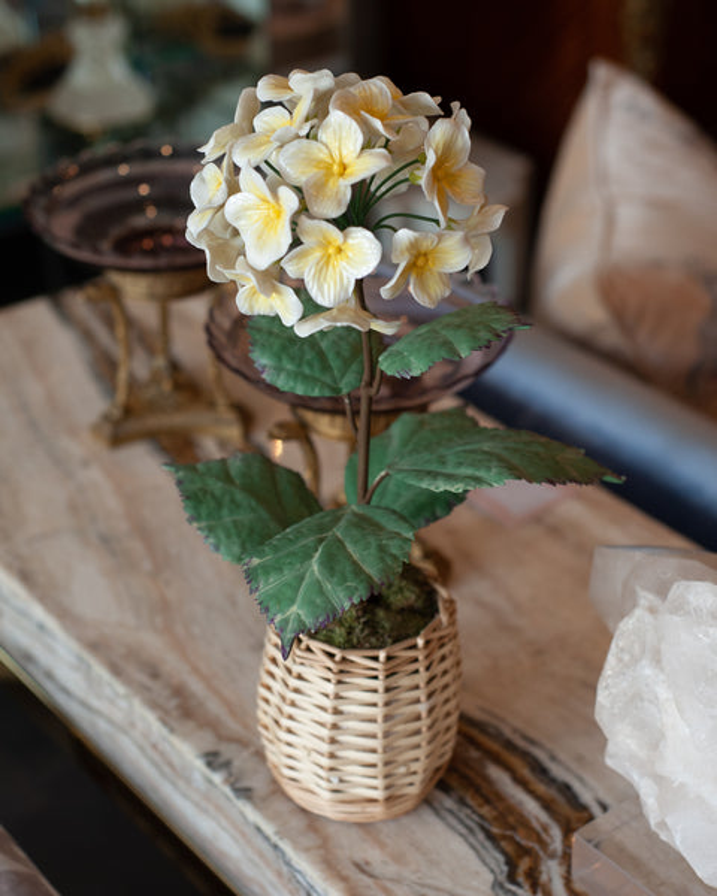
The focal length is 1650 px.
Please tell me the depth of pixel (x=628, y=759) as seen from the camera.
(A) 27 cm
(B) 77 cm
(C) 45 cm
(B)
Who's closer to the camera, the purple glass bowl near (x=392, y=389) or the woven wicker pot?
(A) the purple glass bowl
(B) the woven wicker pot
(B)
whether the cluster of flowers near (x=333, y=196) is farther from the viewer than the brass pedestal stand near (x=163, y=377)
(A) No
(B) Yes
(A)
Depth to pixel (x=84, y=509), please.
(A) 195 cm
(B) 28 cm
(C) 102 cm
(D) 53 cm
(C)
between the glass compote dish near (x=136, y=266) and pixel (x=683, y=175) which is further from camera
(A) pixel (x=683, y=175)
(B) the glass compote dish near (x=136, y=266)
(A)
